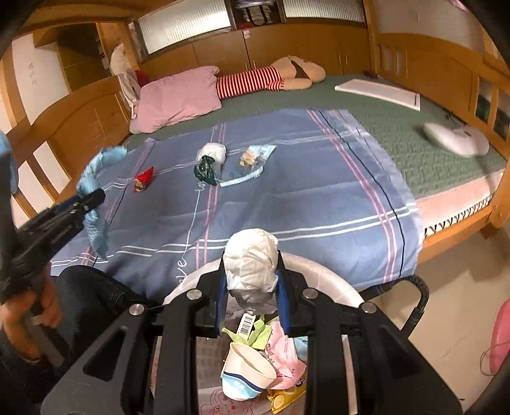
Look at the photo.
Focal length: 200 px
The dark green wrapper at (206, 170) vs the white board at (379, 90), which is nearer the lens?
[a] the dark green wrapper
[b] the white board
a
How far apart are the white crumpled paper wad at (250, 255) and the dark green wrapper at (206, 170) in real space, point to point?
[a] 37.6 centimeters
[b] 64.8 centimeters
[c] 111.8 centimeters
a
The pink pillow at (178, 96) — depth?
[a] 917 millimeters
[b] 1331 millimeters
a
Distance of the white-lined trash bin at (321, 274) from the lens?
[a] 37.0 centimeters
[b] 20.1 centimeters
b
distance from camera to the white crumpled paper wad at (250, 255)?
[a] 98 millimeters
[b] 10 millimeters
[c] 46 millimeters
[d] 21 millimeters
a
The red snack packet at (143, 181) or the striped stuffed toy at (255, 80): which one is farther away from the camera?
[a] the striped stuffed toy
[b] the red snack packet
a
